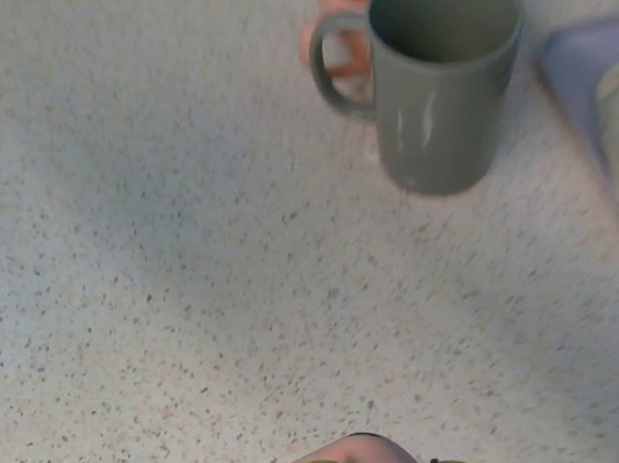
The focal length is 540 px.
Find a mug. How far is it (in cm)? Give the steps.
Location: (442, 22)
Opposite edges: (311, 49), (504, 91)
Size in pixels = √((504 − 311)² + (91 − 49)²) = 198 px
Physical size ≈ 11.5 cm
Distance from the camera = focal length × physical size ÷ size in pixels = 540 × 11.5 ÷ 198 = 31.4 cm
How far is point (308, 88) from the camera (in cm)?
40.3
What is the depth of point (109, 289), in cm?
34.1
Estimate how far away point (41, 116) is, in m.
0.41
